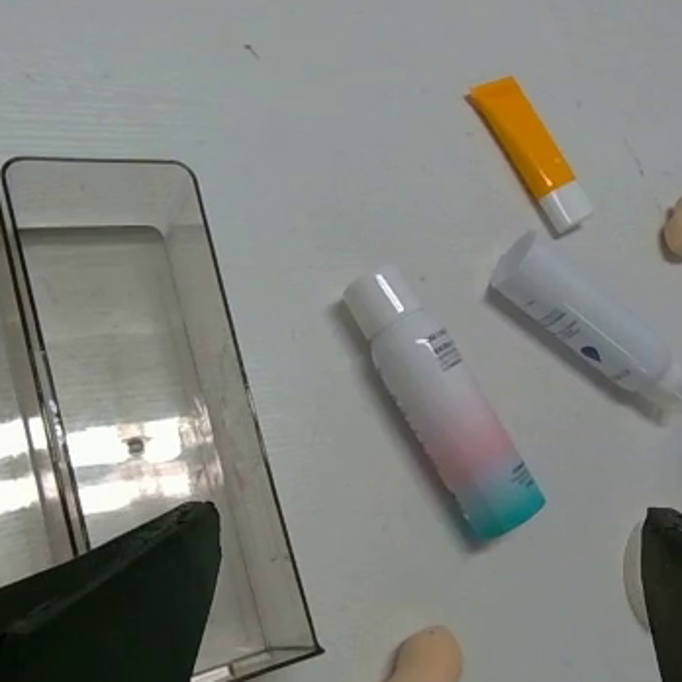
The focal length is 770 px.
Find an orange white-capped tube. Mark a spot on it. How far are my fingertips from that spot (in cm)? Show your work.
Where the fingertips would meet: at (425, 523), depth ~ 14.9 cm
Orange white-capped tube: at (528, 149), depth ~ 52.9 cm
Forward = object depth - fingertip depth = 52.9 - 14.9 = 38.0 cm
Right of the fingertips ~ 5.7 cm
Down from the fingertips ~ -21.4 cm
Straight-line distance = sqrt(forward**2 + right**2 + down**2) = sqrt(38.0**2 + 5.7**2 + (-21.4)**2) = 44.0 cm
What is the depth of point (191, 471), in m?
0.371
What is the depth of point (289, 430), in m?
0.403
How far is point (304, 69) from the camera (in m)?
0.465
